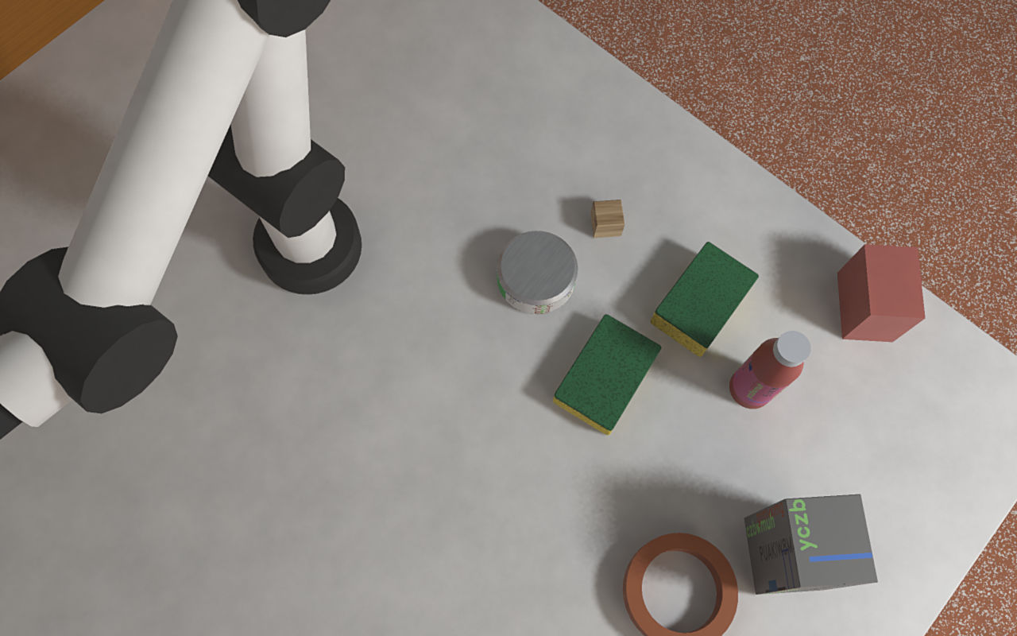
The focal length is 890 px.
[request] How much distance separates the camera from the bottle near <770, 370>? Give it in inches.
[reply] 32 inches
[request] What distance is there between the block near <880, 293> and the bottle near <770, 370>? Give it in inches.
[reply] 6 inches
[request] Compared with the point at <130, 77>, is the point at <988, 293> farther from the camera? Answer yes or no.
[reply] Yes
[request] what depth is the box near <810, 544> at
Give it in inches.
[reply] 29 inches
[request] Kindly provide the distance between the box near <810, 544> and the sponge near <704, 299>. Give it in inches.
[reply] 11 inches
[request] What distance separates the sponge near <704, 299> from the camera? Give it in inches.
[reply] 36 inches
